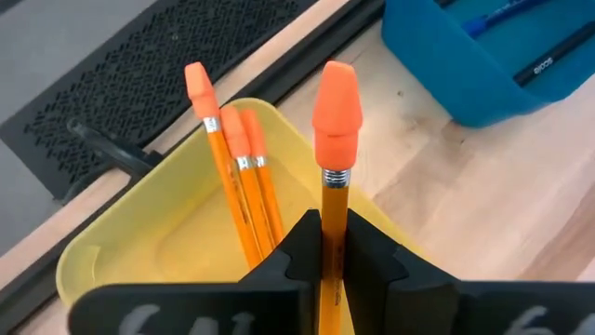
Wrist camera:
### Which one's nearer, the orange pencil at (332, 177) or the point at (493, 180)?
The orange pencil at (332, 177)

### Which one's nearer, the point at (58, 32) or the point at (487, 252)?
The point at (487, 252)

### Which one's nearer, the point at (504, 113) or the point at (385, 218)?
The point at (385, 218)

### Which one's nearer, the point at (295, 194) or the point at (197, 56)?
The point at (295, 194)

